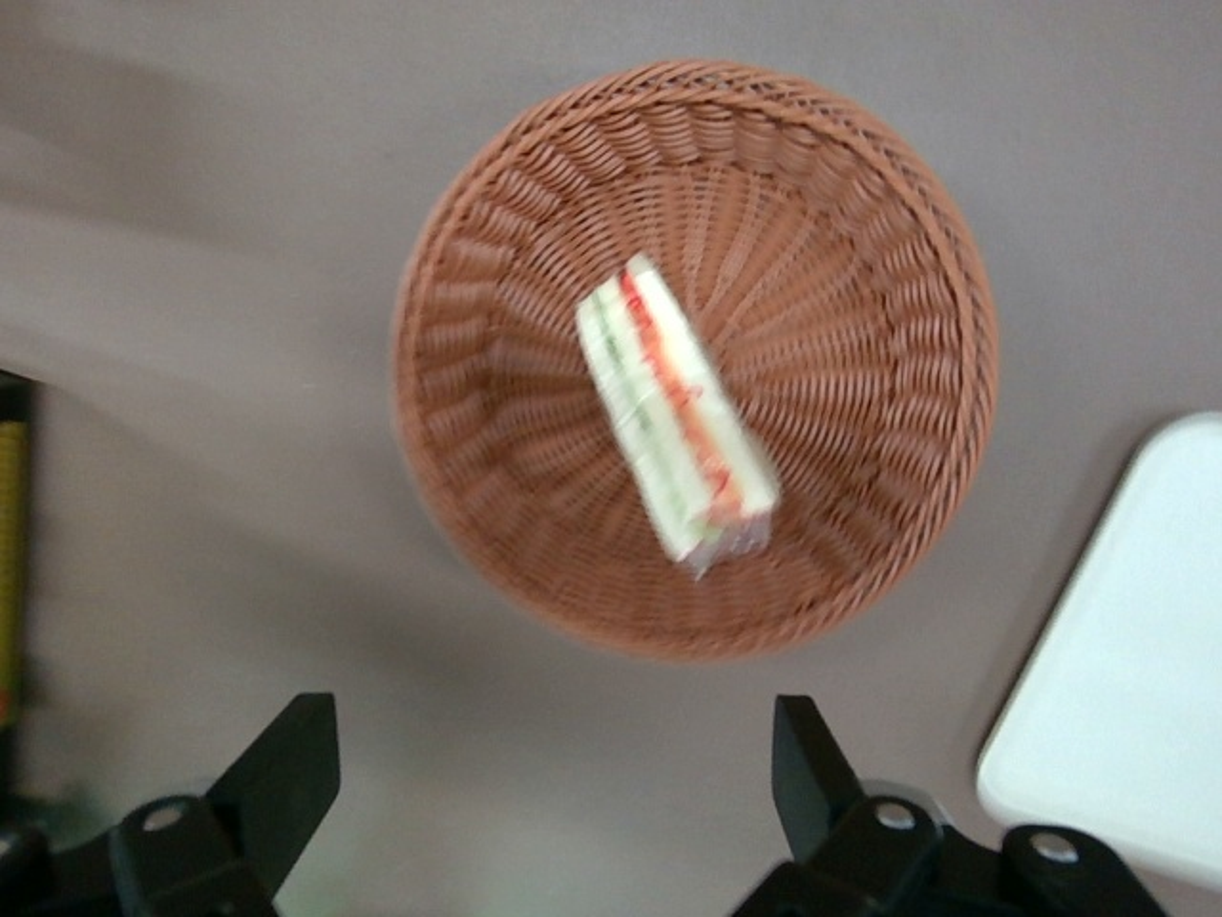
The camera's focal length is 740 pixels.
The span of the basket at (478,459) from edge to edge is 28.3 centimetres.
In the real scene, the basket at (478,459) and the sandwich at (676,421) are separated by 14.3 centimetres, point to point.
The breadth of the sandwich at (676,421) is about 5.0 centimetres.
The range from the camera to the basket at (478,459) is 41.1 centimetres.
